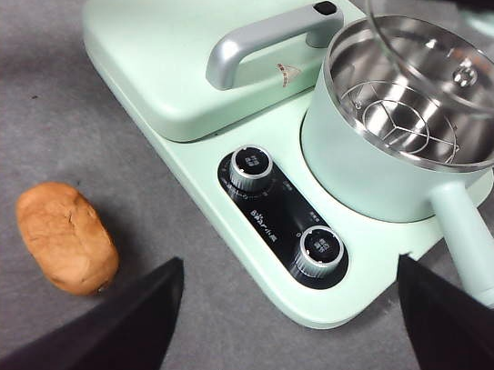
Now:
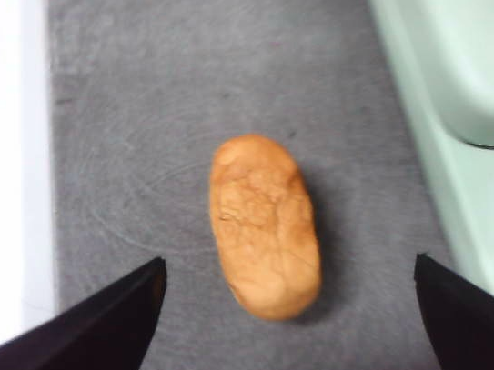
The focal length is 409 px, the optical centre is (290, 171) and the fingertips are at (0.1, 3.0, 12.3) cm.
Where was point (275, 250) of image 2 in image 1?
[76, 242]
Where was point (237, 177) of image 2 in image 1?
[36, 211]
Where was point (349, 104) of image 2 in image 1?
[115, 150]
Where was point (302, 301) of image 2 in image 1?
[106, 266]
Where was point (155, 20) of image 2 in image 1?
out of view
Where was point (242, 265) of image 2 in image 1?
[56, 260]
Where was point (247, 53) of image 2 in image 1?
[26, 140]
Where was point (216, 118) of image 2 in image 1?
[13, 190]
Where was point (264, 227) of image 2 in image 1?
[64, 233]
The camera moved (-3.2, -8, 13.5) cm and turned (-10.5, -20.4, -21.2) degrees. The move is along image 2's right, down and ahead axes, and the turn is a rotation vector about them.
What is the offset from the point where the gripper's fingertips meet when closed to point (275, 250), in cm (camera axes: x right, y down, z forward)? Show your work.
Match in image 1: (76, 242)
Lens distortion: small
With the camera's turn undone = (76, 242) rotated by (10.5, 20.4, 21.2) degrees = (239, 116)
Parallax in y = 116 - 250 = -134 px
Pixels from centre = 116 - 171 = -55 px
Depth = (focal length * move down - pixels from centre * move ahead) / parallax = (409 * (-8) - (-55) * 13.5) / (-134) = (-3272 - (-742.5)) / (-134) = -2529.5 / (-134) = 18.9 cm
Right of the camera = (x - centre x) * depth / focal length = (275 - 290) * 18.9 / 409 = -0.7 cm
Down from the camera = (y - centre y) * depth / focal length = (250 - 171) * 18.9 / 409 = 3.7 cm
Offset = (right, down, depth) - fingertips = (-0.7, 3.7, 18.9) - (0.1, 3.0, 12.3) = (-0.8, 0.7, 6.6) cm
Between the fingers? no
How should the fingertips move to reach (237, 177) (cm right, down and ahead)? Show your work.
Match in image 1: (36, 211)
Lens distortion: small
With the camera's turn undone = (36, 211) rotated by (10.5, 20.4, 21.2) degrees = (218, 78)
Parallax in y = 78 - 177 = -99 px
Pixels from centre = 78 - 171 = -93 px
Depth = (focal length * move down - pixels from centre * move ahead) / parallax = (409 * (-8) - (-93) * 13.5) / (-99) = (-3272 - (-1255.5)) / (-99) = -2016.5 / (-99) = 20.4 cm
Right of the camera = (x - centre x) * depth / focal length = (237 - 290) * 20.4 / 409 = -2.6 cm
Down from the camera = (y - centre y) * depth / focal length = (177 - 171) * 20.4 / 409 = 0.3 cm
Offset = (right, down, depth) - fingertips = (-2.6, 0.3, 20.4) - (0.1, 3.0, 12.3) = (-2.7, -2.7, 8.1) cm
Between the fingers? no
